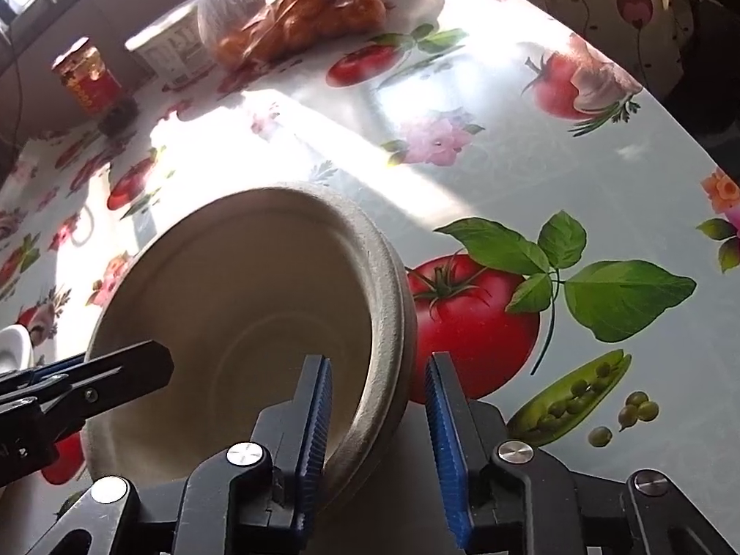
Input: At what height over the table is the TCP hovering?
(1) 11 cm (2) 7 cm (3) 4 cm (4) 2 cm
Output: 3
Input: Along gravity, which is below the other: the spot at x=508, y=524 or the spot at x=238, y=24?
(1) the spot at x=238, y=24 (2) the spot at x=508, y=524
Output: 1
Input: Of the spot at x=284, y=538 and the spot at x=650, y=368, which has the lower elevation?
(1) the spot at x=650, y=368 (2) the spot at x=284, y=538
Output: 1
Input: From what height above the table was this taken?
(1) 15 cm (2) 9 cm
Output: 1
